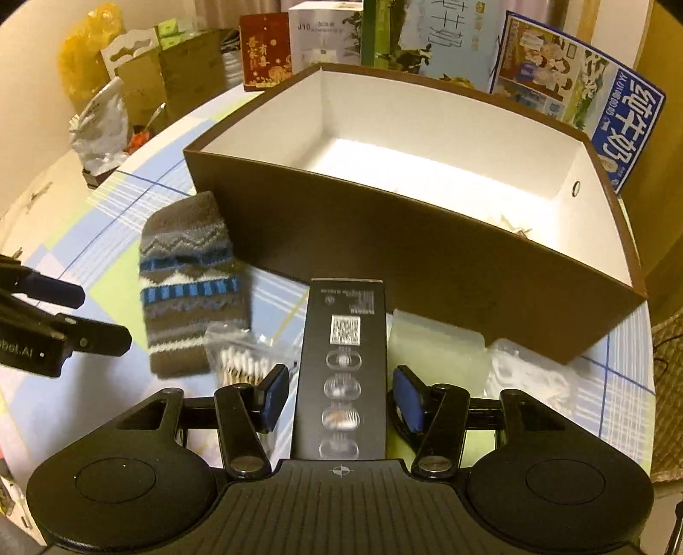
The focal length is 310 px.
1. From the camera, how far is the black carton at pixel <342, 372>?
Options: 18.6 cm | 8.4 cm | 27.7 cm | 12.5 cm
12.5 cm
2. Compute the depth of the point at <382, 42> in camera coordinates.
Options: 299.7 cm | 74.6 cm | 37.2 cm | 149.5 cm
37.2 cm
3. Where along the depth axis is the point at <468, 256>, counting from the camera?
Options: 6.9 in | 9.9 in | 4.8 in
6.9 in
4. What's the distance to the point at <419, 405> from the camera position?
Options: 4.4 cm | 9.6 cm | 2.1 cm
9.6 cm
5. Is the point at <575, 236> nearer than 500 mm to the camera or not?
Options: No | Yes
Yes
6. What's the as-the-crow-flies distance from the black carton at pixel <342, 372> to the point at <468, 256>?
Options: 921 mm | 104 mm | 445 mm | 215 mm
104 mm
